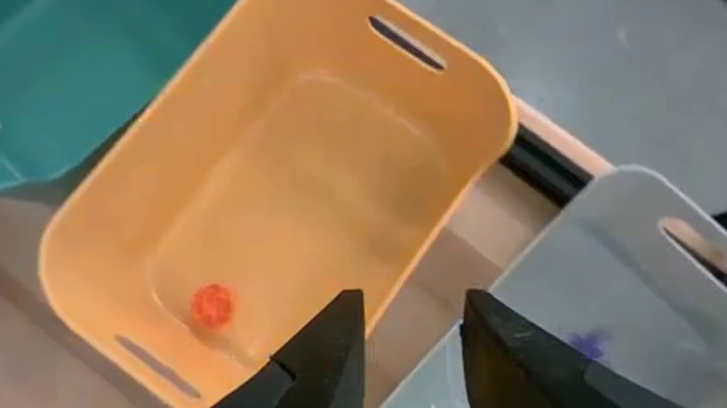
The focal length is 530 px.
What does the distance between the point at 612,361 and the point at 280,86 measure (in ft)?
0.814

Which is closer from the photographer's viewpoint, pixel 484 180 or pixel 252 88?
pixel 252 88

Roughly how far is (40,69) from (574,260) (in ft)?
1.115

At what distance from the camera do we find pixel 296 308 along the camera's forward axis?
29.6cm

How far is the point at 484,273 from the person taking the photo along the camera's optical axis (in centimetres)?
30.7

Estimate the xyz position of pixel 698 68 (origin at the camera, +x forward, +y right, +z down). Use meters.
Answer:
(1.318, 0.833, -0.337)

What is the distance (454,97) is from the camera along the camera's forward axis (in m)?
0.279

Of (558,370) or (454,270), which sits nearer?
(558,370)

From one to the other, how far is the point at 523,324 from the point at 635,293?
0.834ft

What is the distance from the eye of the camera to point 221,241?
0.996ft

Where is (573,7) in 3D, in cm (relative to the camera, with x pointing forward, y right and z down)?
(134.8, 52.8, -49.3)

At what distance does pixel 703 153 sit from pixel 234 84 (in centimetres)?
131.2

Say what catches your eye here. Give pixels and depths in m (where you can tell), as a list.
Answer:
- orange bin [277, 185]: 0.313 m
- orange trinket [214, 303]: 0.287 m
- grey bin [658, 333]: 0.297 m
- purple trinket [586, 341]

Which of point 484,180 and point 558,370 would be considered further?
point 484,180

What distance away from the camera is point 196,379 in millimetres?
243

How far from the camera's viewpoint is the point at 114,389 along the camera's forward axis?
0.288 m

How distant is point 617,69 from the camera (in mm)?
1307

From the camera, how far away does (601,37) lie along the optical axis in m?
1.330
